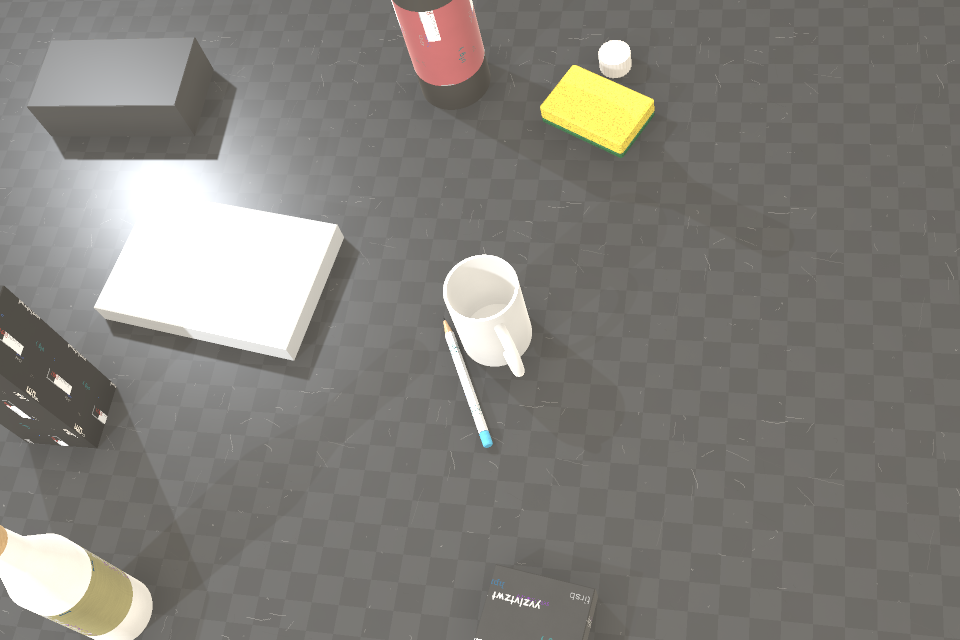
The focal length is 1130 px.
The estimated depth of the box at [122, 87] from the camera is 1.219 m.
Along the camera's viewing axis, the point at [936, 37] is 1.137 m out.
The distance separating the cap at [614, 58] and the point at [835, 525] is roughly 0.523 m.
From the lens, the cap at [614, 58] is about 1.167 m away.
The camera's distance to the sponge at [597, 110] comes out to 1.136 m.
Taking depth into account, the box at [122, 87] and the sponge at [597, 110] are 0.513 m apart.
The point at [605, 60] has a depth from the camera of 1.168 m.
